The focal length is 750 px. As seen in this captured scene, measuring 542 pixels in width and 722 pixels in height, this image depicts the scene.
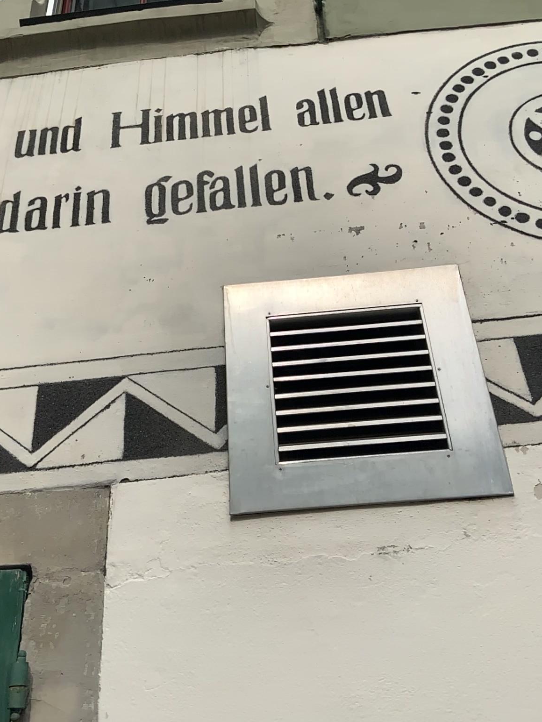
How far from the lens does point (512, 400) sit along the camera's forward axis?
5.21 feet

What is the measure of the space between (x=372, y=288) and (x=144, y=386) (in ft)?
1.86

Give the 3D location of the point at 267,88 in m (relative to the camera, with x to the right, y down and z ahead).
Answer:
(-0.01, -0.78, 2.11)

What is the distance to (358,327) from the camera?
1.73m

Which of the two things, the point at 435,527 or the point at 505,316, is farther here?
the point at 505,316

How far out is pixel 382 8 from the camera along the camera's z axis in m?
2.24

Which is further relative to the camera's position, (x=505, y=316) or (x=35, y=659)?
(x=505, y=316)

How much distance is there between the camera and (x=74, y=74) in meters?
2.21

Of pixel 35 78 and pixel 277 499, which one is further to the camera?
pixel 35 78

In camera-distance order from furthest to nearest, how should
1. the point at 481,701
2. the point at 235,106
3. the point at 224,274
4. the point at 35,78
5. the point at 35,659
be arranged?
1. the point at 35,78
2. the point at 235,106
3. the point at 224,274
4. the point at 35,659
5. the point at 481,701

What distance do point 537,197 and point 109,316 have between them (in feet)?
3.56

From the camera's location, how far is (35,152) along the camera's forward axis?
2.05m

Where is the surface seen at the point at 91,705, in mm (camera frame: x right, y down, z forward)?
(-321, 617, 1377)

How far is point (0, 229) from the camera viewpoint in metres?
1.92

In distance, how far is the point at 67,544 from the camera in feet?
5.00

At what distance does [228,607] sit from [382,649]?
0.95ft

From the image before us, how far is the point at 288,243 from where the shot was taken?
183 cm

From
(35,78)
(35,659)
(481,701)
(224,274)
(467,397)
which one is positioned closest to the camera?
(481,701)

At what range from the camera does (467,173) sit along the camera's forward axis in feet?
6.23

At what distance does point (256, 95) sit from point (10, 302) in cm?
90

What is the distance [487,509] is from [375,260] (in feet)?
2.10

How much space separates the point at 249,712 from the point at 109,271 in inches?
40.5

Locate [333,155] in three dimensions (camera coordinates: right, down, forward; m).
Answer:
(0.17, -0.54, 1.96)
